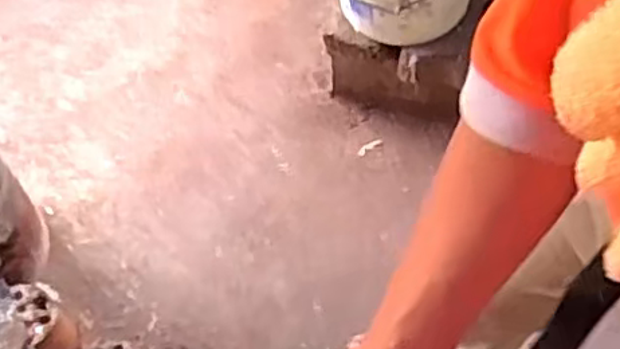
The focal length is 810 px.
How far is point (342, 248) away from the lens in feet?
4.770

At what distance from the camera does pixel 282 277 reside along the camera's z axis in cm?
144.0

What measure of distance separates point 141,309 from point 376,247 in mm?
418

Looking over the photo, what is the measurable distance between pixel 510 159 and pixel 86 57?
4.586 feet

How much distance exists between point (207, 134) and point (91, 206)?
0.248m

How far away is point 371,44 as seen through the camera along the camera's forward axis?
53.40 inches

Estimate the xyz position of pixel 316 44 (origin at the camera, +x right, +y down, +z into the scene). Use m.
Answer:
(0.013, -0.267, 1.659)

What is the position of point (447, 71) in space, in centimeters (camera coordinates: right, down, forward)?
(23.5, -17.5, 136.2)

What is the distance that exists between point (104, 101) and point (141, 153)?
0.477 feet

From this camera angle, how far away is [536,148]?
38.5 centimetres

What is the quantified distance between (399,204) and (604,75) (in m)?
1.252

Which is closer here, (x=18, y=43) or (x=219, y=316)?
(x=219, y=316)

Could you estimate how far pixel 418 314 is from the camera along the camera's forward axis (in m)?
0.392

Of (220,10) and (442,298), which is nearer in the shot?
(442,298)

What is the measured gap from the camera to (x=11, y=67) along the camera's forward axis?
165.4 centimetres

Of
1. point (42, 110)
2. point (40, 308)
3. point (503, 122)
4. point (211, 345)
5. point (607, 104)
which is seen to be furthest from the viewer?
point (42, 110)

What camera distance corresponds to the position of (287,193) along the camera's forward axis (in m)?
1.515

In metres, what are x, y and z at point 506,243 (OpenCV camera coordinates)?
(0.099, 0.035, 0.403)

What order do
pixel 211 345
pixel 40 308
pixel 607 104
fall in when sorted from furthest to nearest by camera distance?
pixel 211 345
pixel 40 308
pixel 607 104

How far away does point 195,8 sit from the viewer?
1732 millimetres

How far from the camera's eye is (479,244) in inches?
15.50

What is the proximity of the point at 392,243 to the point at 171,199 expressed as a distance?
412 mm
